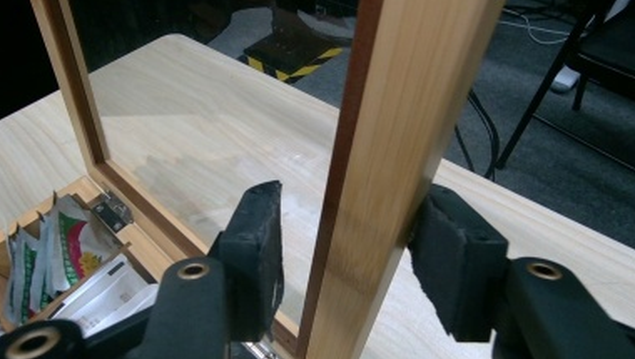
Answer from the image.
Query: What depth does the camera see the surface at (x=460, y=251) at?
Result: 7.0 centimetres
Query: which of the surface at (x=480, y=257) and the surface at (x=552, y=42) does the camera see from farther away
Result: The surface at (x=552, y=42)
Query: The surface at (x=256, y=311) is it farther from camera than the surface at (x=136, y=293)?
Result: No
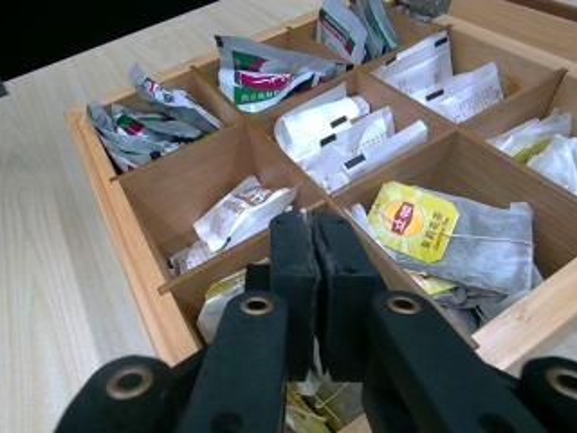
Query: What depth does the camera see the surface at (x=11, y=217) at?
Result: 27.5 centimetres
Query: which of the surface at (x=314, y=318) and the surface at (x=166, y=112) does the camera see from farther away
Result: The surface at (x=166, y=112)
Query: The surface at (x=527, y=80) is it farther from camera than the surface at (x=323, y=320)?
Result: Yes
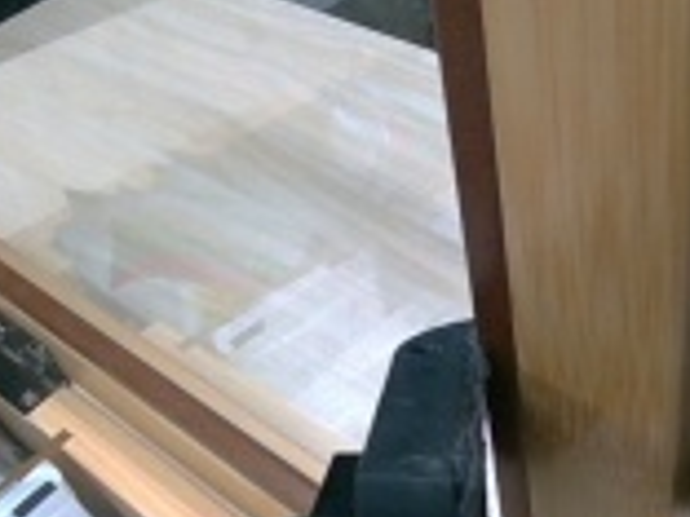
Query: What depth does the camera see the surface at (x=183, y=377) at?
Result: 21.4 centimetres
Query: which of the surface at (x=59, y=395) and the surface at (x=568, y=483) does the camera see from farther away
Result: The surface at (x=59, y=395)
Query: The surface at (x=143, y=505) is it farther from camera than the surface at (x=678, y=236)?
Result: Yes
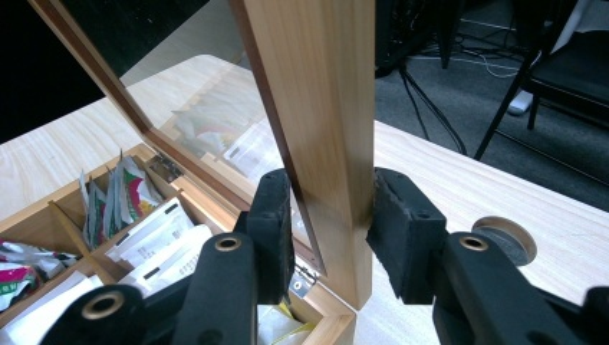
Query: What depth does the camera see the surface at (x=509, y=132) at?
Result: 131.7 centimetres
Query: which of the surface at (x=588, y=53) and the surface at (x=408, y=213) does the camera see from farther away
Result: The surface at (x=588, y=53)
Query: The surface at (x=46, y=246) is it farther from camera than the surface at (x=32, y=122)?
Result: No
